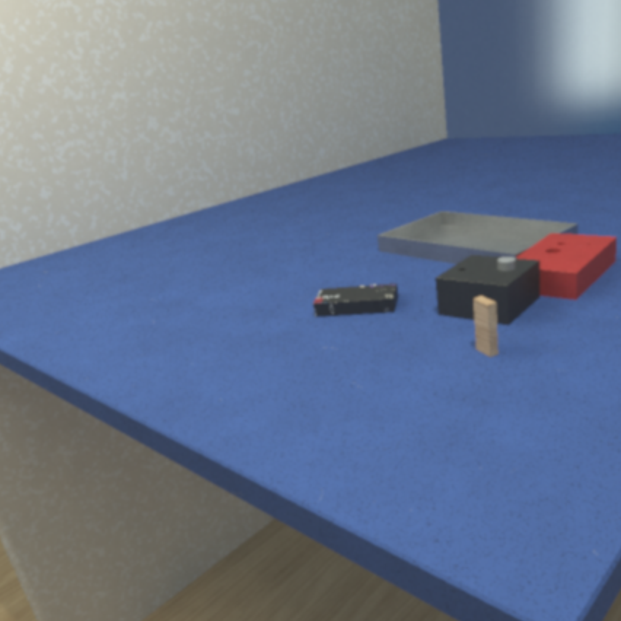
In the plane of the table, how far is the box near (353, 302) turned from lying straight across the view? 13 degrees
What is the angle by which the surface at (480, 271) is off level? 0 degrees
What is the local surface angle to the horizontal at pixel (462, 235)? 0 degrees
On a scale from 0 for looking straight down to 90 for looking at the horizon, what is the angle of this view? 70 degrees
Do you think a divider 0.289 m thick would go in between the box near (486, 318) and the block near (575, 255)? No
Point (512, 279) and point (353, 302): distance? 0.182 m
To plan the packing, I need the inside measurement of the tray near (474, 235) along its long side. 0.234 m
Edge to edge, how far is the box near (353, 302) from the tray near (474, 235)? 0.132 m
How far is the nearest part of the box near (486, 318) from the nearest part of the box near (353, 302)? 0.141 m
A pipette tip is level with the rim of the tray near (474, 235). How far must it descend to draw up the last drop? 0.021 m
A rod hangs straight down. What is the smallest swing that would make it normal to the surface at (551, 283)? 90 degrees
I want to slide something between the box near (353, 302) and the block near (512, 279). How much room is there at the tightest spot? 0.052 m
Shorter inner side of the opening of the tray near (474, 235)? 0.144 m
